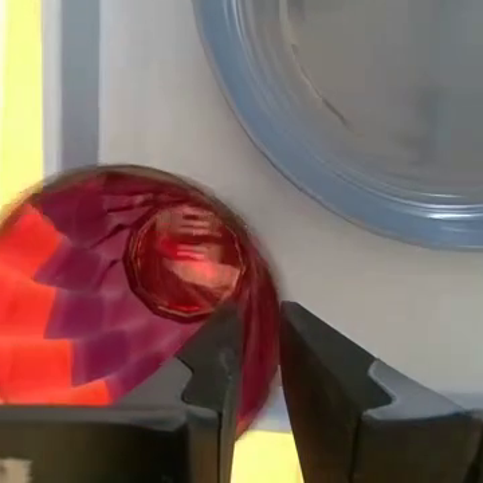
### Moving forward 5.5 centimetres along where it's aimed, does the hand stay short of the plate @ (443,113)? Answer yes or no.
Yes.

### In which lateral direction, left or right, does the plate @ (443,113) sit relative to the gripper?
right

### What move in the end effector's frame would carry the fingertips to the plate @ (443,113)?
10.4 centimetres to the right, 4.4 centimetres up, 13.3 centimetres forward.

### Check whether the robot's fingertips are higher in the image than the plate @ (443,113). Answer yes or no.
No.

